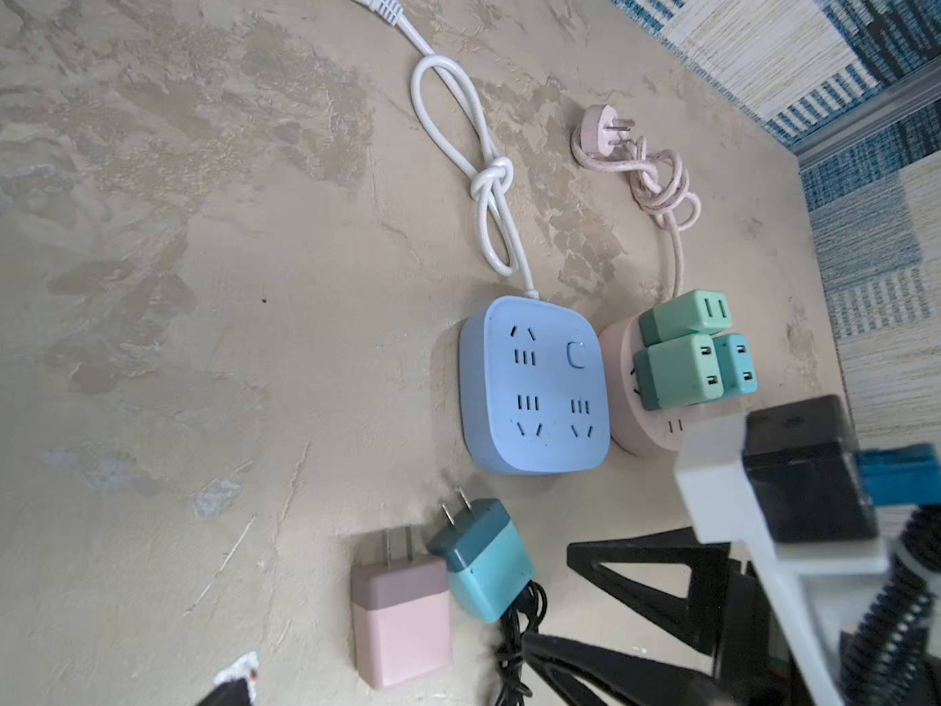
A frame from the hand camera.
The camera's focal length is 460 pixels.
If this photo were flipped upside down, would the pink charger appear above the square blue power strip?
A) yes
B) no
A) yes
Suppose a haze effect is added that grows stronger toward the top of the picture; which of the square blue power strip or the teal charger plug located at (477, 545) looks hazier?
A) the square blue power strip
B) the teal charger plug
A) the square blue power strip
